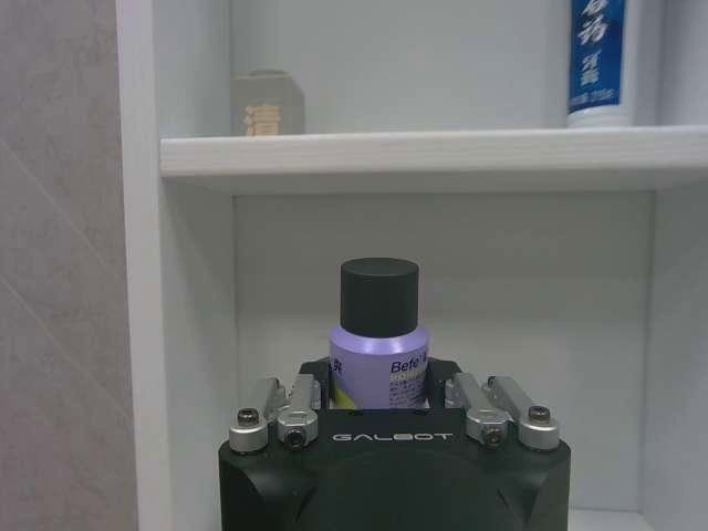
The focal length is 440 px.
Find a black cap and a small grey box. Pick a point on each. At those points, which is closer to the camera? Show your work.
Black cap: pixel (379, 287), depth ≈ 17.6 cm
Small grey box: pixel (267, 96), depth ≈ 22.2 cm
Depths: 17.6 < 22.2
Closer: black cap
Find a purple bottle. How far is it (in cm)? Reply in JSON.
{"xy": [379, 343], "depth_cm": 17.9}
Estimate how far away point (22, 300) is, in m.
0.323
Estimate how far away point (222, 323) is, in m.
0.271
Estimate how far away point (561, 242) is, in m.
0.275
